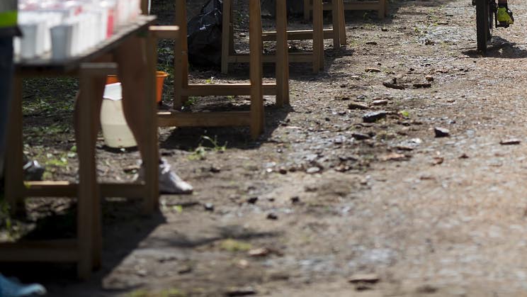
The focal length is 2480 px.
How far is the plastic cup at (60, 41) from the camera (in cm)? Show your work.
Opposite edges: (60, 23), (63, 59)
True size ~ 14.1 cm
Size in pixels = sqrt((63 - 60)**2 + (59 - 23)**2) = 36 px
Distance from the camera = focal length * true size / size in pixels = 2480 * 14.1 / 36 = 971.3 cm
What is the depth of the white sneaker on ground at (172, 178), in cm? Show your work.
Opposite edges: (164, 159), (164, 194)
True size ~ 16.7 cm
Size in pixels = 194 - 159 = 35 px
Distance from the camera = focal length * true size / size in pixels = 2480 * 16.7 / 35 = 1183.3 cm
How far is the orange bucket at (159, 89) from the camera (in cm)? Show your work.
Opposite edges: (107, 76), (163, 89)
True size ~ 34.2 cm
Size in pixels = sqrt((163 - 107)**2 + (89 - 76)**2) = 57 px
Distance from the camera = focal length * true size / size in pixels = 2480 * 34.2 / 57 = 1488.0 cm
